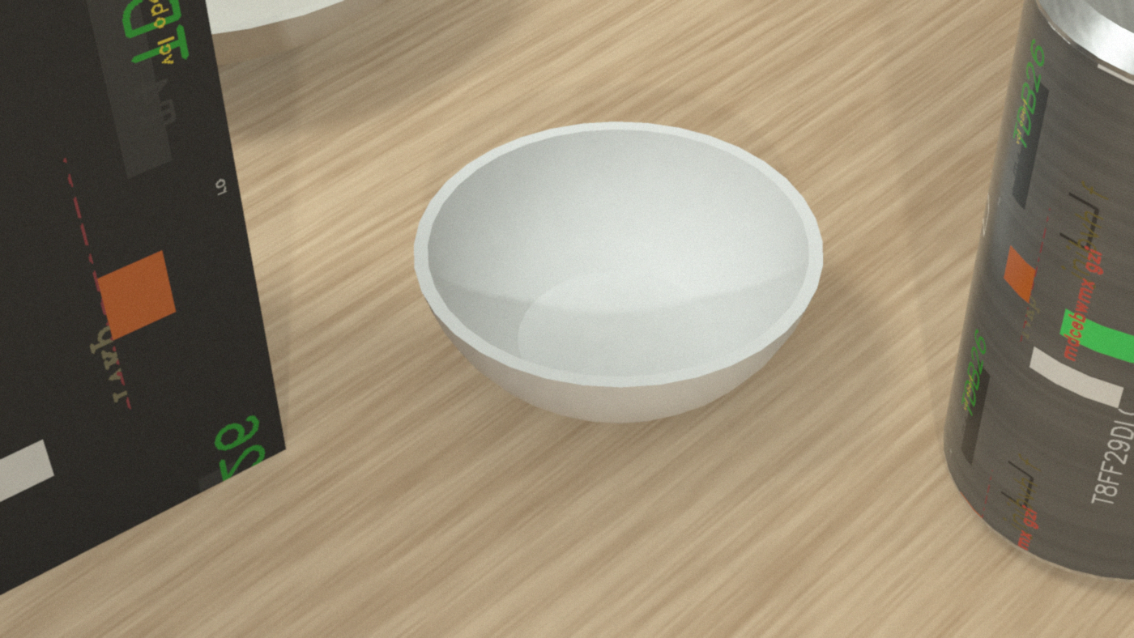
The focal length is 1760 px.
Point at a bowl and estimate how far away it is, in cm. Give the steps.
Location: (618, 268)
Edge pixels: (415, 272), (820, 272)
Size in the image = 820 - 415 = 405 px
Actual size ≈ 8.6 cm
Depth = focal length · actual size / size in the image = 1760 · 8.6 / 405 = 37.4 cm
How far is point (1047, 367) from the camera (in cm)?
31.9
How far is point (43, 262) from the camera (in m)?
0.312
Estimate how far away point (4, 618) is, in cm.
34.7
